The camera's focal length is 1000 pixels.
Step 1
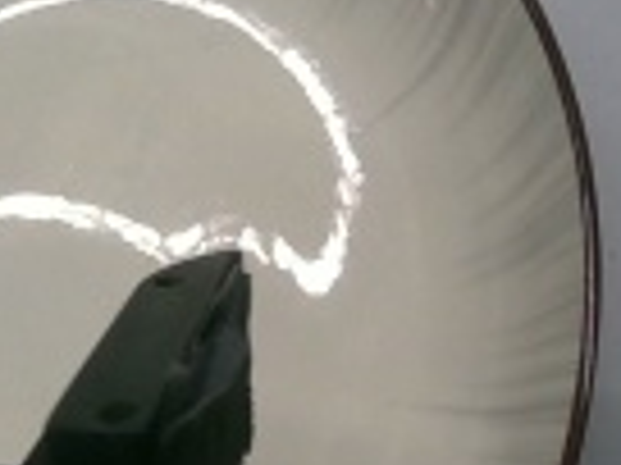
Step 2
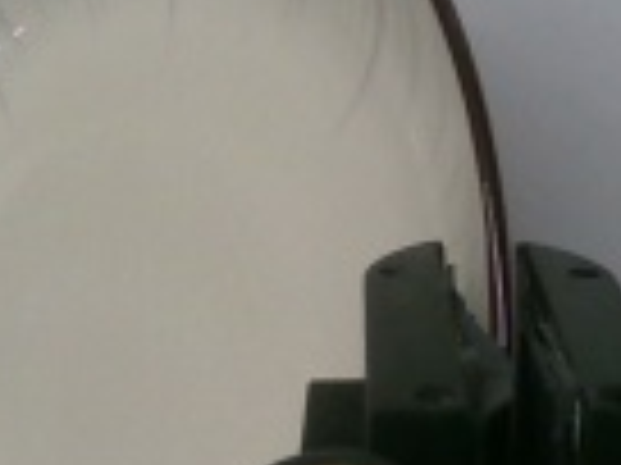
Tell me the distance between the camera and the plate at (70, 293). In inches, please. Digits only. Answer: 7.2
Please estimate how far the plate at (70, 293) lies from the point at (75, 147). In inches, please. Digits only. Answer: 1.1
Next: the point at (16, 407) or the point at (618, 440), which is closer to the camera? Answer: point at (618, 440)
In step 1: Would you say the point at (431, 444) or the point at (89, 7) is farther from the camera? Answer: point at (89, 7)
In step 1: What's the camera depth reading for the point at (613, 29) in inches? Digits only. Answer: 6.1
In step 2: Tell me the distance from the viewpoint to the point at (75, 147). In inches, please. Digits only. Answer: 7.4
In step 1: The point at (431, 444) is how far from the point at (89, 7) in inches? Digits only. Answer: 3.9
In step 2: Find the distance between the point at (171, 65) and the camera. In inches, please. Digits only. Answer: 6.9
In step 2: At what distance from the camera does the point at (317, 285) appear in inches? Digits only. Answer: 5.7
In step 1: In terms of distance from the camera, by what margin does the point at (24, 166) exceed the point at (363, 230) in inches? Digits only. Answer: 0.9
